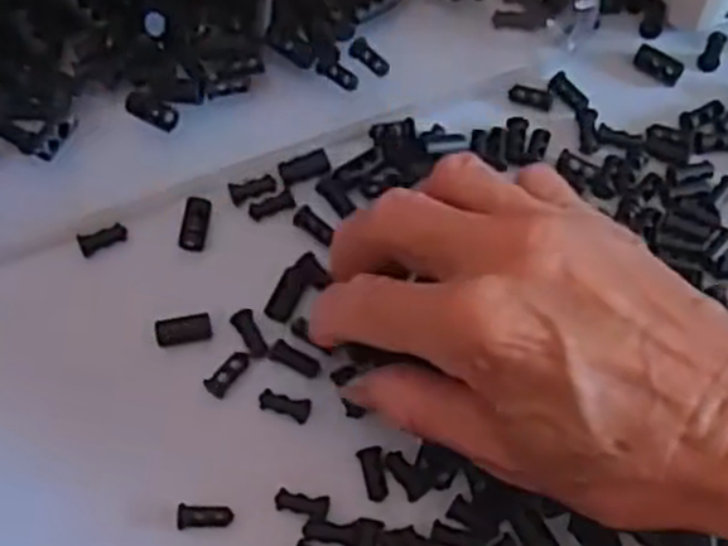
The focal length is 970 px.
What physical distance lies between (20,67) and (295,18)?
101 millimetres

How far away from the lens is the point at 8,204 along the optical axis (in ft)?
1.144

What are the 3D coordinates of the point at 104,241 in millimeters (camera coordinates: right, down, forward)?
(-90, -11, 343)

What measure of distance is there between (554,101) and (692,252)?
0.077 meters

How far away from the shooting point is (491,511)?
295mm

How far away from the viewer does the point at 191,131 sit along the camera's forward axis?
1.160ft

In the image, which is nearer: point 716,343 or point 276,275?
point 716,343

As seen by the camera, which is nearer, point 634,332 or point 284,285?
point 634,332

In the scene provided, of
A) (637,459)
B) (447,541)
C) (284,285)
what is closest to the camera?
(637,459)

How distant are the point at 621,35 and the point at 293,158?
0.435ft

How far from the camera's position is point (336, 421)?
311 mm

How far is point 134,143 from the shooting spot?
13.90 inches

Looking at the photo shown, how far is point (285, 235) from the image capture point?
34.1 cm

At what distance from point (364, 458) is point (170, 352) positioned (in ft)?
0.250

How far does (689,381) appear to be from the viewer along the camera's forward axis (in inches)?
9.25

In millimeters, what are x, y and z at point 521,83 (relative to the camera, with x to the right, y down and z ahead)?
(59, -70, 362)

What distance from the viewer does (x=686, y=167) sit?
34.2cm

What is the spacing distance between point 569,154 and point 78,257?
17.6cm

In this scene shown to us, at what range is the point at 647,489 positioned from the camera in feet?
0.777

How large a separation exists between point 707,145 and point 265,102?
0.524 feet

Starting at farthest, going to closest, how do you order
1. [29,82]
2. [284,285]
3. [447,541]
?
[29,82], [284,285], [447,541]

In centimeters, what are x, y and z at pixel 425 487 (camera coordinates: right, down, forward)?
(1.9, 6.7, 30.0)

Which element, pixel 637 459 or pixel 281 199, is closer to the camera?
pixel 637 459
